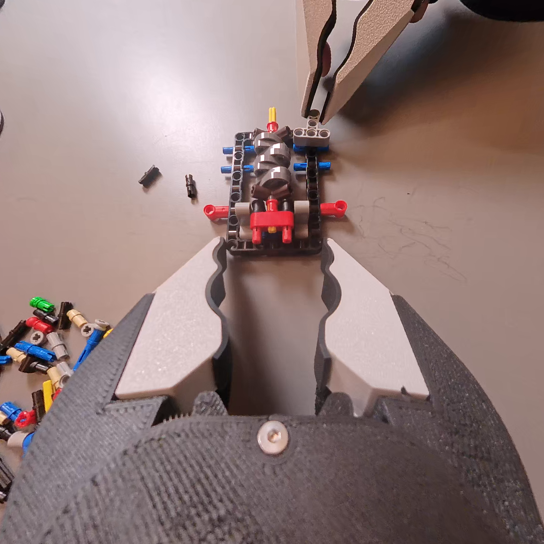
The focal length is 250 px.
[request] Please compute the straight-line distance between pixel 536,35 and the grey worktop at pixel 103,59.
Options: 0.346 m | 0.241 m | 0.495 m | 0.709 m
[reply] 0.346 m
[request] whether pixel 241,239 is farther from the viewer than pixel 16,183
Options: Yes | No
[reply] No
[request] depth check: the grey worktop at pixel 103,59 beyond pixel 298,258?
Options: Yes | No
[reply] Yes
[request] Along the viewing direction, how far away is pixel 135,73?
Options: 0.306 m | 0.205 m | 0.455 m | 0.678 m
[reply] 0.205 m
